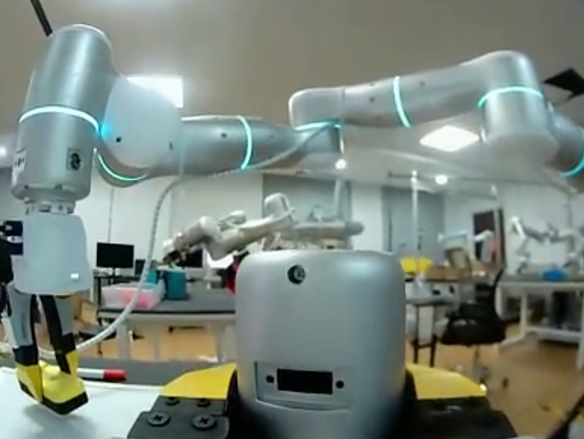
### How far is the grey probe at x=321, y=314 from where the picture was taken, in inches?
2.9 in.

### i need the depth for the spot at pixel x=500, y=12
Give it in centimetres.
156.1 cm.

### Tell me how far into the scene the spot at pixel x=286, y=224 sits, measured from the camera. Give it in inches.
59.1 in.

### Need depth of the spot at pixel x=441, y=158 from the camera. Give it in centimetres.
445.9 cm.

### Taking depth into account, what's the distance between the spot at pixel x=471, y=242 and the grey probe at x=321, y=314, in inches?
216.6 in.

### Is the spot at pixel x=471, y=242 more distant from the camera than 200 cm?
Yes.

